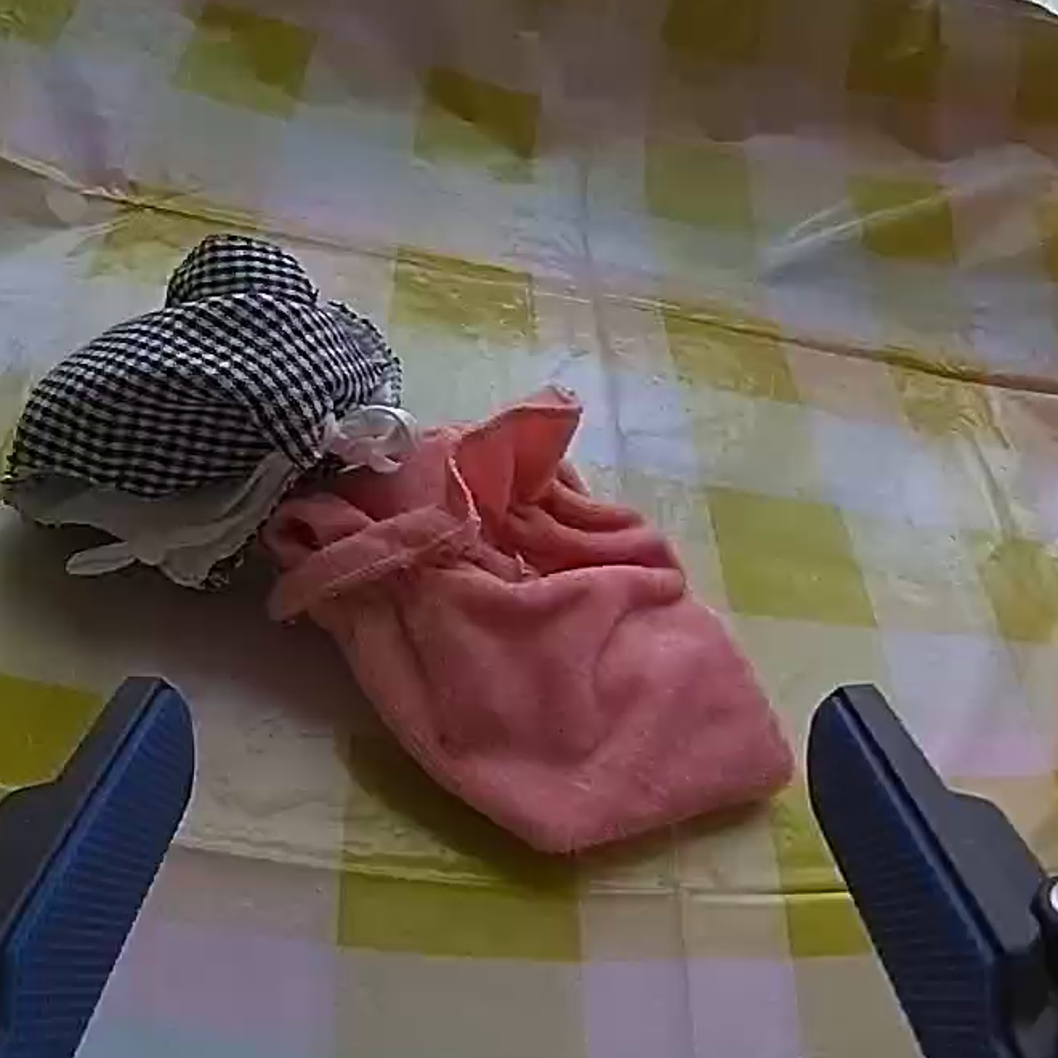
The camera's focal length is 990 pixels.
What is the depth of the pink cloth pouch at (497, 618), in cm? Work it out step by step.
Actual span ≈ 10.5 cm
Edges: (399, 469), (638, 833)
Span in the image = √((638 - 399)² + (833 - 469)²) = 435 px
Depth = focal length · actual span / span in the image = 990 · 10.5 / 435 = 23.9 cm
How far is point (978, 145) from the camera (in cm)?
49.3
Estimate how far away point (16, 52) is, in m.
0.366
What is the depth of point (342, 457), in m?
0.235
